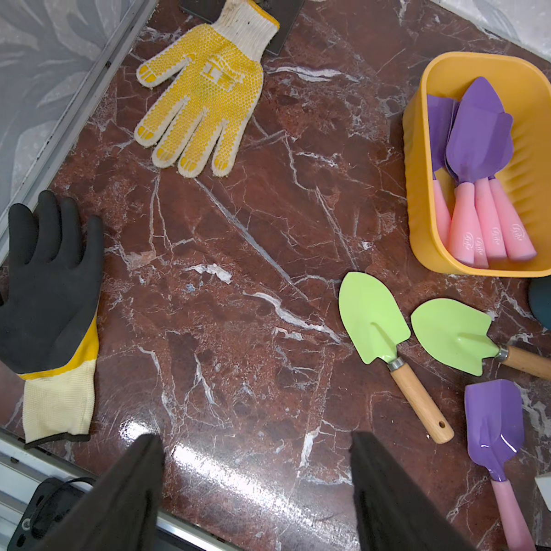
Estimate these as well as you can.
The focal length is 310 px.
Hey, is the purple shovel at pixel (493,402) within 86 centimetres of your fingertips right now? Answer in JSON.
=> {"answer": true}
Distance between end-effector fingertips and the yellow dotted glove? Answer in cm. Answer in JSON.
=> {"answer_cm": 38.3}
